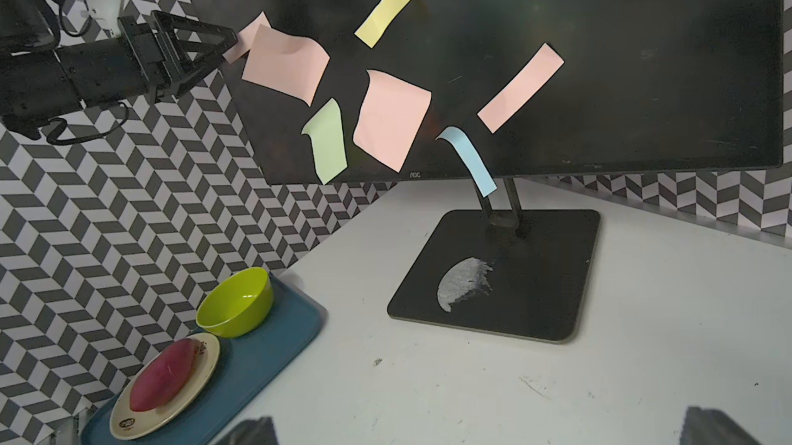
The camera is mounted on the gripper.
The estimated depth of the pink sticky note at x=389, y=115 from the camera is 15.9 inches.
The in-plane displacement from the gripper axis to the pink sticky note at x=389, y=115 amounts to 2.2 inches left and 1.4 inches down.
